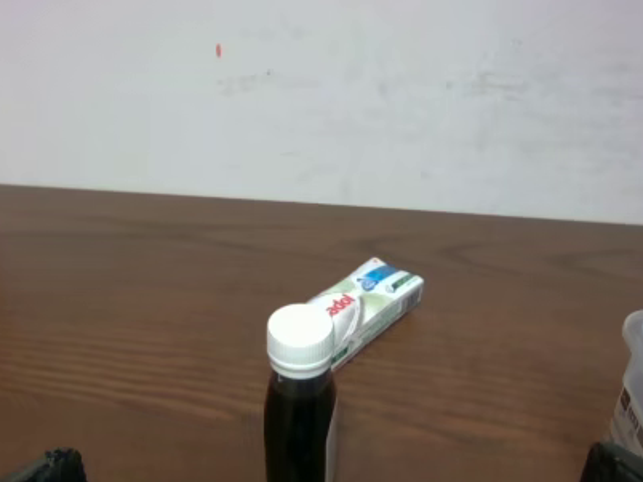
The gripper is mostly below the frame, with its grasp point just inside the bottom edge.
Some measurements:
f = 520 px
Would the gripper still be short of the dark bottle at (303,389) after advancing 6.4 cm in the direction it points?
yes
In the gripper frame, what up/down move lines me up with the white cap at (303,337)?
down: 47 mm
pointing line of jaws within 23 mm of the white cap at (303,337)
no
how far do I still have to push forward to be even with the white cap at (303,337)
about 124 mm
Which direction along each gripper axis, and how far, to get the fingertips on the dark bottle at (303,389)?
left: 8 mm, down: 72 mm and forward: 119 mm
